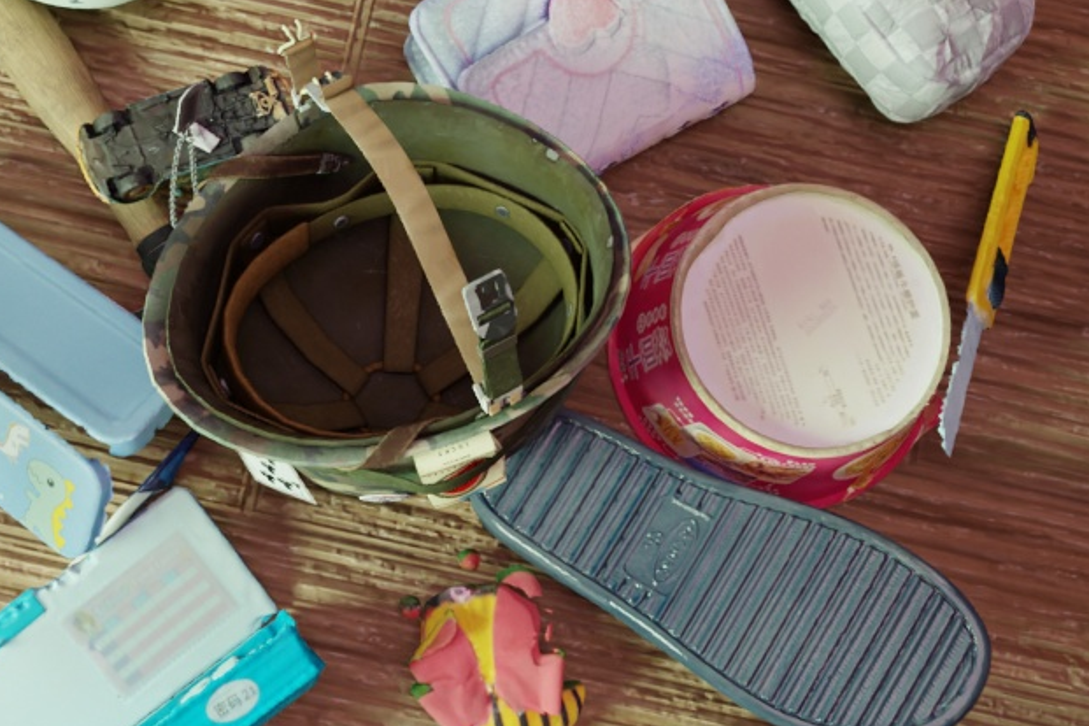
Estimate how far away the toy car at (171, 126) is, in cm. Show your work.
Edge pixels: (84, 167), (290, 97)
Actual size ≈ 11.0 cm
Size in the image = √((290 - 84)² + (167 - 97)²) = 218 px
Focal length ≈ 1610 px
Distance = focal length · actual size / size in the image = 1610 · 11.0 / 218 = 81.2 cm
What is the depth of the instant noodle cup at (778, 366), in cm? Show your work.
Edge pixels: (606, 344), (952, 344)
Actual size ≈ 17.6 cm
Size in the image = 952 - 606 = 346 px
Distance = focal length · actual size / size in the image = 1610 · 17.6 / 346 = 81.9 cm
